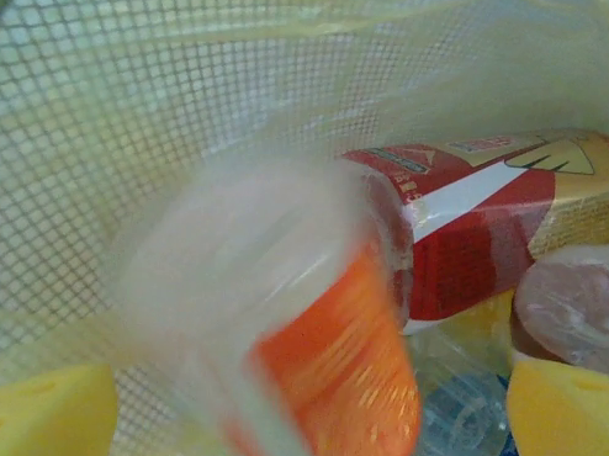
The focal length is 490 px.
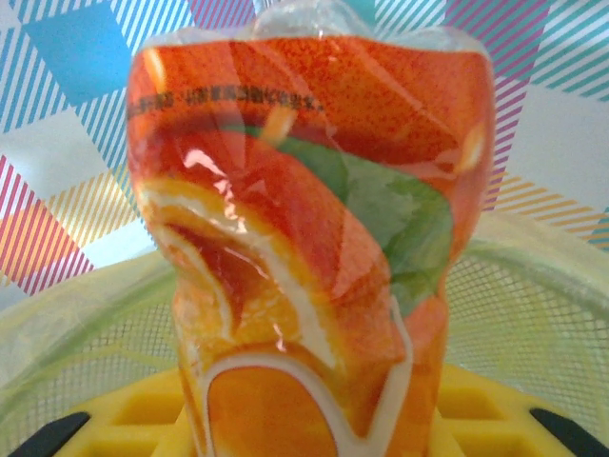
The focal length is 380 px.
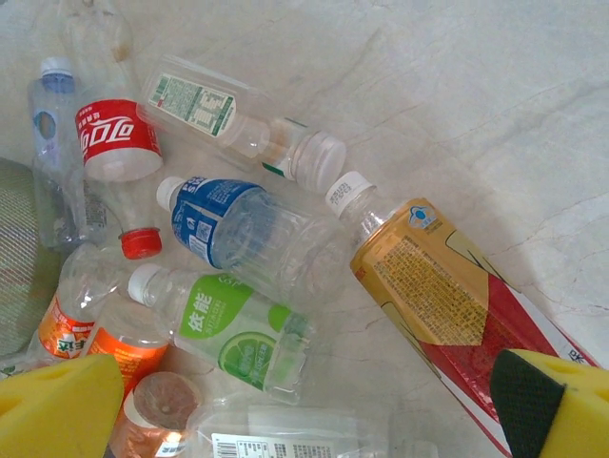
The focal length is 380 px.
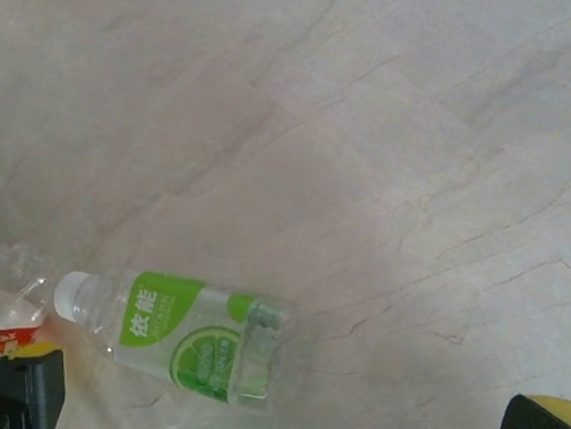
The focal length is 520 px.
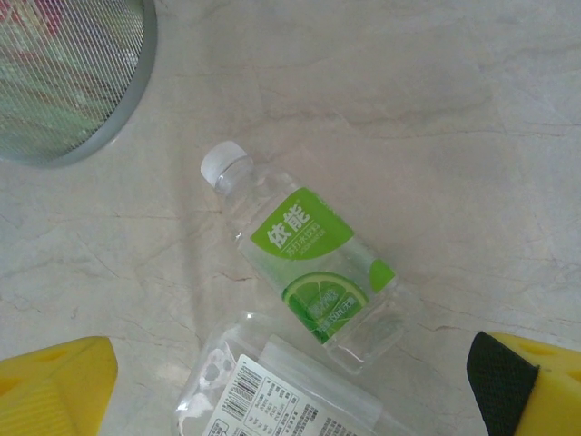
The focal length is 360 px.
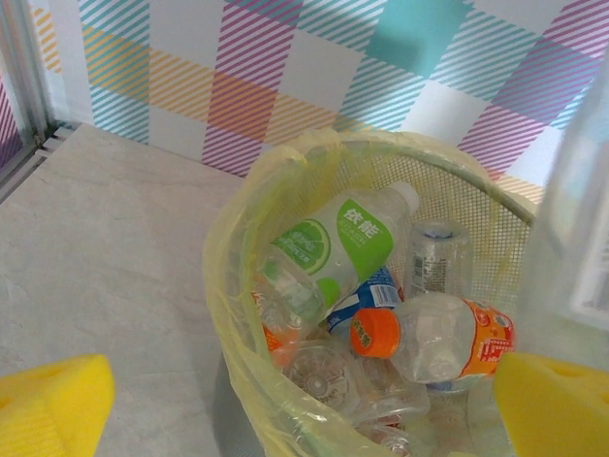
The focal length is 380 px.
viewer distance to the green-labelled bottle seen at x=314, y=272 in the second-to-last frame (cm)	19.2
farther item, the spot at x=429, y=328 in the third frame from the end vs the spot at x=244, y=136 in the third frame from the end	spot at x=244, y=136 in the third frame from the end
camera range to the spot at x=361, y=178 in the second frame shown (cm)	6.1
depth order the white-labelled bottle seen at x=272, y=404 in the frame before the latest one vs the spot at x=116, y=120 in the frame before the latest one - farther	spot at x=116, y=120 in the frame before the latest one
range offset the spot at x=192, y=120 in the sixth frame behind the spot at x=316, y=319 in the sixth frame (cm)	32.5
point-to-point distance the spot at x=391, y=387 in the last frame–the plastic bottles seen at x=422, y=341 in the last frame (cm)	4.7
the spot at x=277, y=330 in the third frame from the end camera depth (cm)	26.1
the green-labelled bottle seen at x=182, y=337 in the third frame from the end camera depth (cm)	26.7
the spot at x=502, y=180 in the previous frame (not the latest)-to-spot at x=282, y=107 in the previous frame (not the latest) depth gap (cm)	4.6
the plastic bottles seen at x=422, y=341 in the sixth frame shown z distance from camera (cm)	24.4
